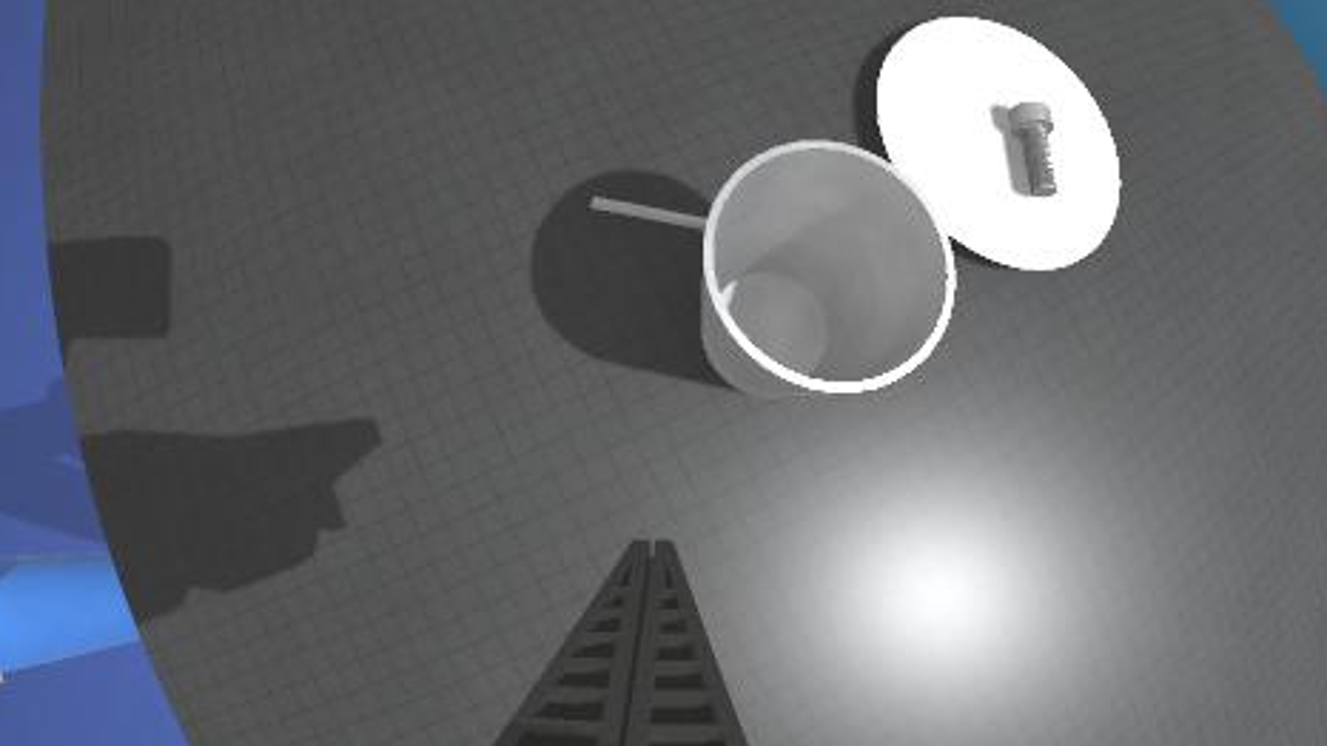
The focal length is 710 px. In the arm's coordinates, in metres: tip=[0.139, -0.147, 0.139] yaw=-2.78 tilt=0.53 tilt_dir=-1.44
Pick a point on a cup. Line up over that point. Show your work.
Cup: at (821, 271)
Spot straight below the gripper: (628, 525)
Offset right in the picture ≈ 0.082 m
Offset up in the picture ≈ 0.110 m
Picture right, in the arm's axes = (cos(yaw), sin(yaw)) = (cos(-2.78), sin(-2.78)) = (-0.935, -0.354)
Picture up, in the arm's axes = (-sin(yaw), cos(yaw)) = (0.354, -0.935)
Move = offset right × picture right + offset up × picture up = 0.082 × (-0.935, -0.354) + 0.110 × (0.354, -0.935) = (-0.038, -0.132) m
New position = tip + move = (0.139, -0.147) + (-0.038, -0.132) = (0.101, -0.279) m
Length of the move = √((-0.038)² + (-0.132)²) = 0.137 m
Already lined up (within 0.02 m)? 0.137 ≥ 0.02, so no
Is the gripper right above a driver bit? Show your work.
Driver bit: at (650, 212)
Spot straight below the gripper: (628, 525)
Offset right in the picture ≈ 0.008 m
Offset up in the picture ≈ 0.141 m
Picture right, in the arm's axes = (cos(yaw), sin(yaw)) = (cos(-2.78), sin(-2.78)) = (-0.935, -0.354)
Picture up, in the arm's axes = (-sin(yaw), cos(yaw)) = (0.354, -0.935)
Move = offset right × picture right + offset up × picture up = 0.008 × (-0.935, -0.354) + 0.141 × (0.354, -0.935) = (0.042, -0.135) m
New position = tip + move = (0.139, -0.147) + (0.042, -0.135) = (0.181, -0.282) m
Length of the move = √(0.042² + (-0.135)²) = 0.141 m
Lined up (within 0.02 m)? 0.141 ≥ 0.02, so no
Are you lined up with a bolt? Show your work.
Bolt: at (1035, 149)
Spot straight below the gripper: (628, 525)
Offset right in the picture ≈ 0.210 m
Offset up in the picture ≈ 0.188 m
Picture right, in the arm's axes = (cos(yaw), sin(yaw)) = (cos(-2.78), sin(-2.78)) = (-0.935, -0.354)
Picture up, in the arm's axes = (-sin(yaw), cos(yaw)) = (0.354, -0.935)
Move = offset right × picture right + offset up × picture up = 0.210 × (-0.935, -0.354) + 0.188 × (0.354, -0.935) = (-0.130, -0.250) m
New position = tip + move = (0.139, -0.147) + (-0.130, -0.250) = (0.009, -0.397) m
Length of the move = √((-0.130)² + (-0.250)²) = 0.282 m
Lined up (within 0.02 m)? 0.282 ≥ 0.02, so no
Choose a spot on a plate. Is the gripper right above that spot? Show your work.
Plate: at (978, 149)
Spot straight below the gripper: (628, 525)
Offset right in the picture ≈ 0.184 m
Offset up in the picture ≈ 0.192 m
Picture right, in the arm's axes = (cos(yaw), sin(yaw)) = (cos(-2.78), sin(-2.78)) = (-0.935, -0.354)
Picture up, in the arm's axes = (-sin(yaw), cos(yaw)) = (0.354, -0.935)
Move = offset right × picture right + offset up × picture up = 0.184 × (-0.935, -0.354) + 0.192 × (0.354, -0.935) = (-0.104, -0.245) m
New position = tip + move = (0.139, -0.147) + (-0.104, -0.245) = (0.035, -0.392) m
Length of the move = √((-0.104)² + (-0.245)²) = 0.266 m
Lined up (within 0.02 m)? 0.266 ≥ 0.02, so no
